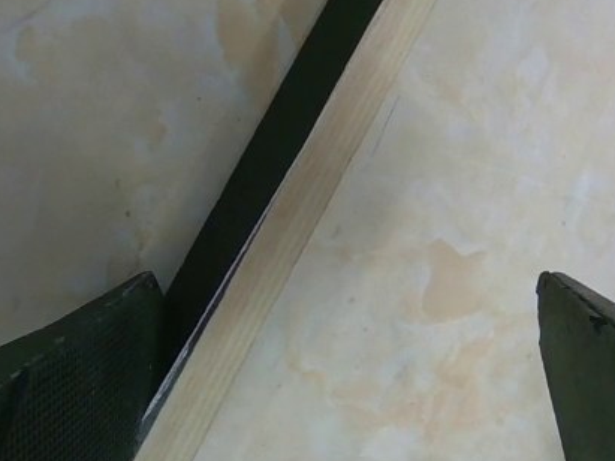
Question: How far from the camera would you say the spot at (599, 362) is?
Answer: The spot at (599, 362) sits about 10.8 centimetres away.

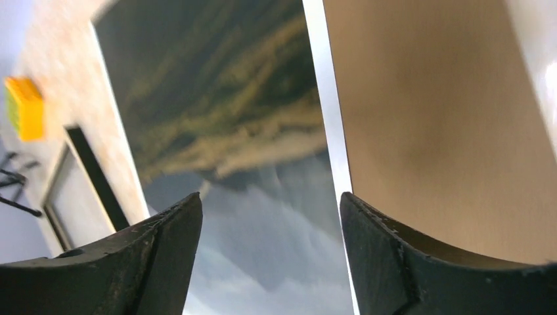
Question: How far from the camera would you say the spot at (333, 17) is?
Answer: The spot at (333, 17) sits about 16.4 centimetres away.

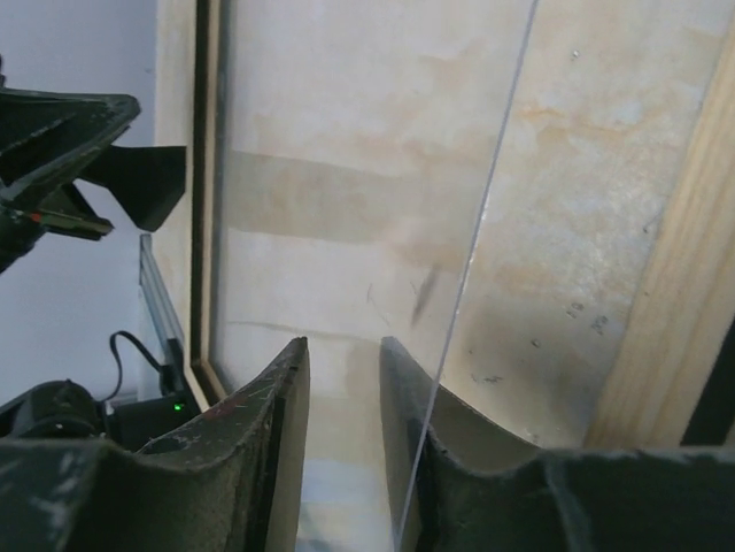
Question: How far from the camera would you say the spot at (44, 150) is?
Answer: The spot at (44, 150) sits about 26.6 centimetres away.

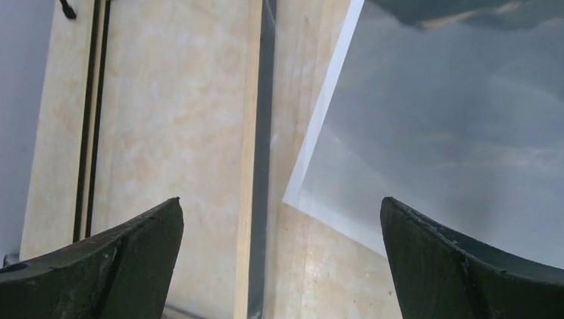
Question: How far from the camera would you say the spot at (109, 50) is?
Answer: The spot at (109, 50) sits about 48.1 centimetres away.

